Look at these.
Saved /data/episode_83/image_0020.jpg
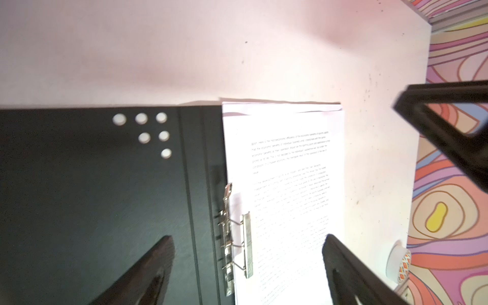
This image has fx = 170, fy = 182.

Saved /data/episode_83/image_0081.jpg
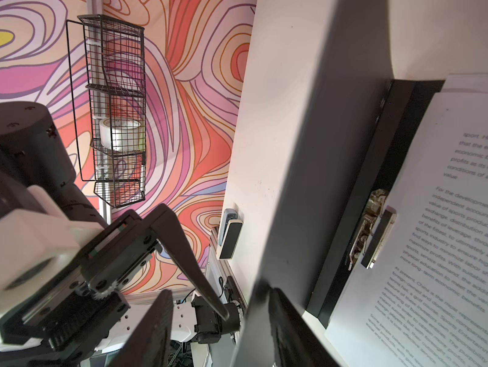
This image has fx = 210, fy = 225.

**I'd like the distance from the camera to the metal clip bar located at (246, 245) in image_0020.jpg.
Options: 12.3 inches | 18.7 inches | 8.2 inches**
8.2 inches

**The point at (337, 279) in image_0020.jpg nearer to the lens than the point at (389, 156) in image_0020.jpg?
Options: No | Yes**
Yes

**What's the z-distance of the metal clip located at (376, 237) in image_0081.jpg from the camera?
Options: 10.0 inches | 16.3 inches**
10.0 inches

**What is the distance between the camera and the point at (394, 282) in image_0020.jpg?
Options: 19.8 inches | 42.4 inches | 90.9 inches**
19.8 inches

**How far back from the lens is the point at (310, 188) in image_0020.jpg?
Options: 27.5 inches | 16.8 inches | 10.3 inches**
10.3 inches

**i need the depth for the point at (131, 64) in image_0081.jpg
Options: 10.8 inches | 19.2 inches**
19.2 inches

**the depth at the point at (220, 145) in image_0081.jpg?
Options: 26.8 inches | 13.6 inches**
26.8 inches

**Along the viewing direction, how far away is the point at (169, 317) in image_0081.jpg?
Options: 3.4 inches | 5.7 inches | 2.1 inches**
3.4 inches

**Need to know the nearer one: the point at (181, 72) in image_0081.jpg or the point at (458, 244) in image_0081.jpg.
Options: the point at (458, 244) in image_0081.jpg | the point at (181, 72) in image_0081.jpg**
the point at (458, 244) in image_0081.jpg

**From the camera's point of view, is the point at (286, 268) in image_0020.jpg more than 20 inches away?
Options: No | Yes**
No

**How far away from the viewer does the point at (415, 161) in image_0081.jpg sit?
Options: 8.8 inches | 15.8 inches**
8.8 inches

